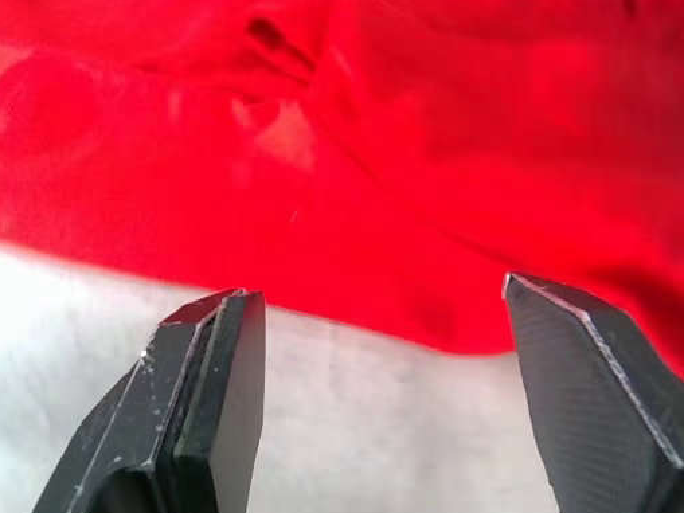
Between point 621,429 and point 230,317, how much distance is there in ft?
0.175

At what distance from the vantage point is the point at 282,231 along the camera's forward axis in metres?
0.138

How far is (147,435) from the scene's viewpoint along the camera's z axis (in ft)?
0.193

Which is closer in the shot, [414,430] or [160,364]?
[160,364]

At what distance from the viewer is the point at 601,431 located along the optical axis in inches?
2.62

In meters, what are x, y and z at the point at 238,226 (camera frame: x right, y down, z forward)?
(-0.027, -0.008, 0.137)

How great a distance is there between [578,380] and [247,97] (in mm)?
116

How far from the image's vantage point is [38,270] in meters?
0.126

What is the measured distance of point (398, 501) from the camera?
0.413 feet

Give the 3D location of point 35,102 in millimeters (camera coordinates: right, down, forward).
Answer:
(-81, -40, 137)

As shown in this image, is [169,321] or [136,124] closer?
[169,321]

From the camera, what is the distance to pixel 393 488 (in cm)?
12.6

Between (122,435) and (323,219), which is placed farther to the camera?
(323,219)

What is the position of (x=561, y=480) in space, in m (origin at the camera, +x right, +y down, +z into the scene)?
(0.032, 0.033, 0.076)

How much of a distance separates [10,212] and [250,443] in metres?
0.097

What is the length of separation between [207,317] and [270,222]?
0.063 meters

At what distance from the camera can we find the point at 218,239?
13.5cm

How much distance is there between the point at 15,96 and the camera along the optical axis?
0.448ft

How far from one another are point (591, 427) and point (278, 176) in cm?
9.8

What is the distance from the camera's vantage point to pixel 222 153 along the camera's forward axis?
146mm

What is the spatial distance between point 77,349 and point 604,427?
0.110 metres
